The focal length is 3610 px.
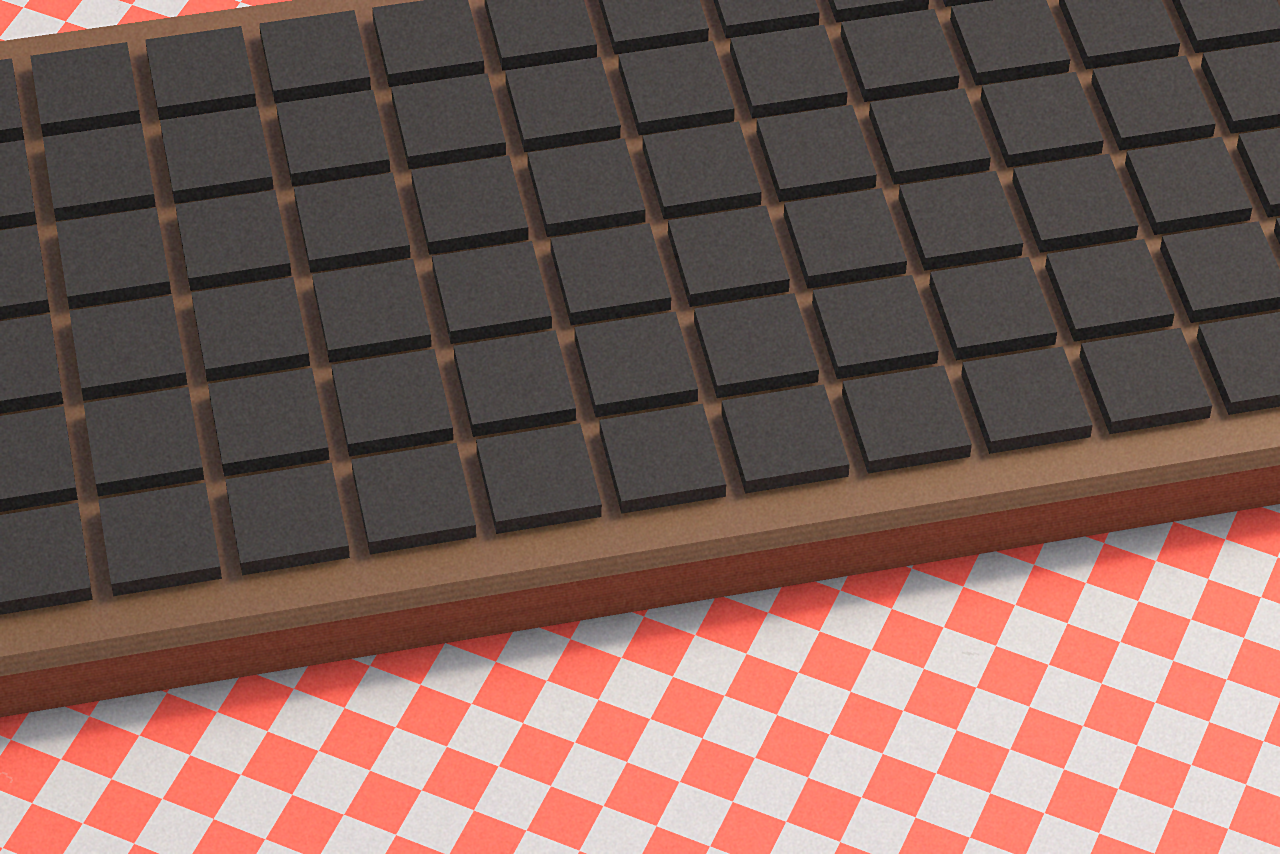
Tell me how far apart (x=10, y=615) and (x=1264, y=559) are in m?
0.19

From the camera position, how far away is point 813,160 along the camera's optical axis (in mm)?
582

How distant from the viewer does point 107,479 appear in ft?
1.77

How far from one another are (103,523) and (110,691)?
0.03 meters

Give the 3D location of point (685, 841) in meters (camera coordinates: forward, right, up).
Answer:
(0.519, 0.007, -0.060)

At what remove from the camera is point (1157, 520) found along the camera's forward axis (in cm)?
55.3

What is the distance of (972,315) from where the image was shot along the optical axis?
0.56 meters

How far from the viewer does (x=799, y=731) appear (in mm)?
531

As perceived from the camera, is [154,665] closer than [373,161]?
Yes

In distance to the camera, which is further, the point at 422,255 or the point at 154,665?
the point at 422,255

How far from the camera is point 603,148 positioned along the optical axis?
583 mm

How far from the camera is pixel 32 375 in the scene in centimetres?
55.1

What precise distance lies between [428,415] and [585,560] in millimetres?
35

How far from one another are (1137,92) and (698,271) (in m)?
0.08

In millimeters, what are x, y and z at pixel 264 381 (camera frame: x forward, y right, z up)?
(551, -57, 7)

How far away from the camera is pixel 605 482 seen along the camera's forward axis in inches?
21.37

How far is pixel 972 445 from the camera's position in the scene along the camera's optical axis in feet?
1.80

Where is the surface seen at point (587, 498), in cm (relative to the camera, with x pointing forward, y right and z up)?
(53.7, -0.8, -1.1)

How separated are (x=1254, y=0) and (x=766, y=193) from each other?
9.3 cm

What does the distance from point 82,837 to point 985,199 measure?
17.5cm
